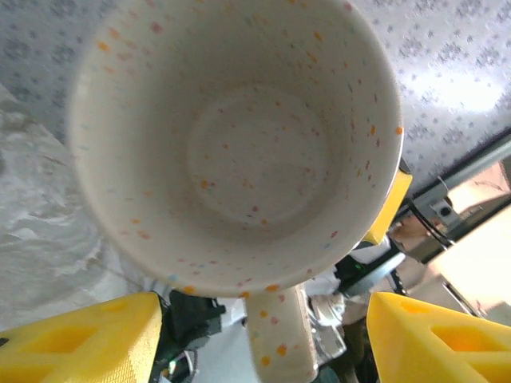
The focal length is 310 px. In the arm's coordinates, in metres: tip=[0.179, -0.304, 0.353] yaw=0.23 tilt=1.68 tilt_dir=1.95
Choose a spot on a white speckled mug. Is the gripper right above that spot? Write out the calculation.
White speckled mug: at (236, 131)
Where the gripper would land: (263, 309)
Gap right in the image: about -0.045 m
Gap up in the image: about 0.052 m
Image right, in the arm's axes = (cos(yaw), sin(yaw)) = (cos(0.23), sin(0.23)) = (0.974, 0.228)
Image up, in the arm's axes = (-sin(yaw), cos(yaw)) = (-0.228, 0.974)
Move = gap right * image right + gap up * image up = -0.045 * (0.974, 0.228) + 0.052 * (-0.228, 0.974) = (-0.056, 0.040) m
Target = tip + move = (0.179, -0.304) + (-0.056, 0.040) = (0.123, -0.264) m
Distance to move = sqrt((-0.056)^2 + 0.040^2) = 0.069 m
Lined up (within 0.02 m)? 0.069 >= 0.02, so no
